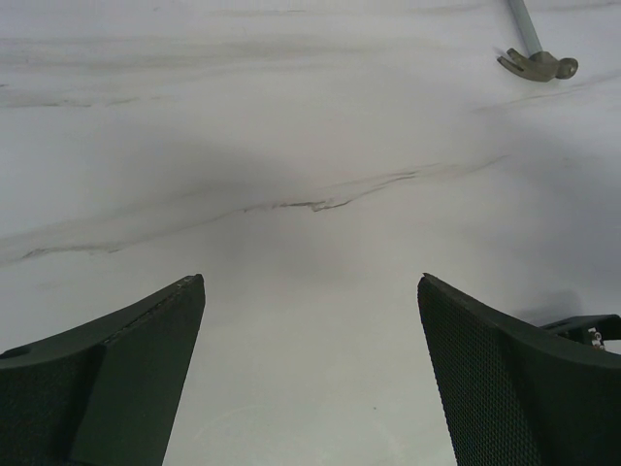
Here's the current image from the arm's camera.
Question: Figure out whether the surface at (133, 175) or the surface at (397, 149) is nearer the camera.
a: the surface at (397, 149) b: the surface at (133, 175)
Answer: b: the surface at (133, 175)

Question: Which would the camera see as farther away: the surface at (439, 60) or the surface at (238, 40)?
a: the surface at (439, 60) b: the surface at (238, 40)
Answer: a: the surface at (439, 60)

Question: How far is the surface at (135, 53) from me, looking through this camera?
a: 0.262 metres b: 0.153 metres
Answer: a: 0.262 metres

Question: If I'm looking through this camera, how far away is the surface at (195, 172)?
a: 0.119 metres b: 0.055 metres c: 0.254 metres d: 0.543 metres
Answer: c: 0.254 metres

